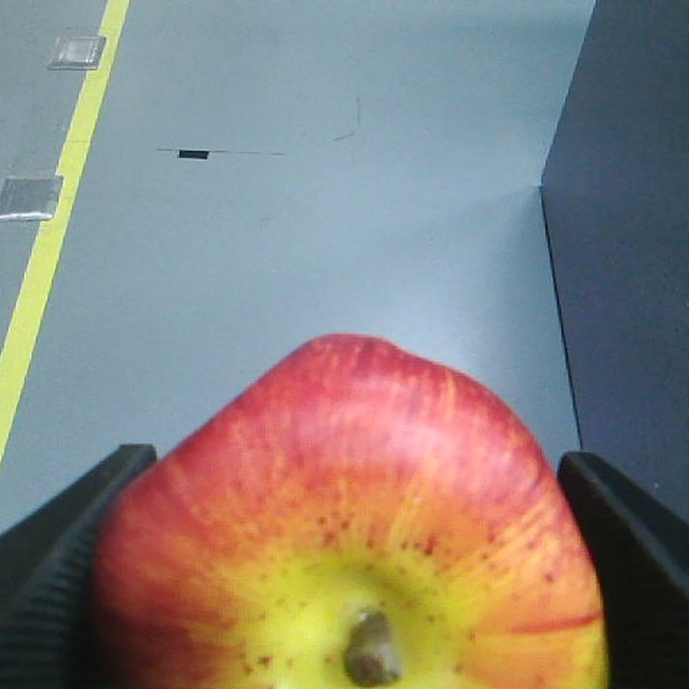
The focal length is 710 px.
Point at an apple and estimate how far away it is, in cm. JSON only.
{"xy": [348, 416], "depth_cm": 9.5}
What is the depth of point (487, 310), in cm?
128.4
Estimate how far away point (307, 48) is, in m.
1.662
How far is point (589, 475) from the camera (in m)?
0.114
